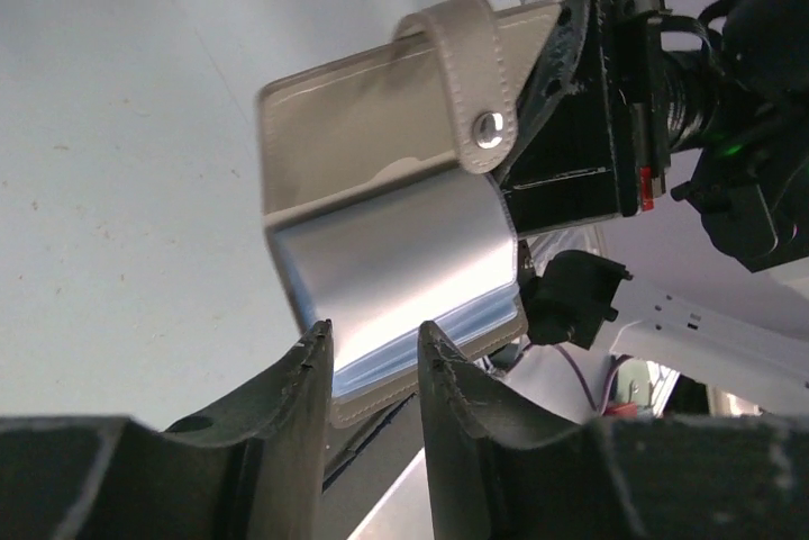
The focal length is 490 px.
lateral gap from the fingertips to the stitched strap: right by 0.8 inches
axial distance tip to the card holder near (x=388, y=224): 2.1 inches
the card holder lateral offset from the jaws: right by 0.2 inches
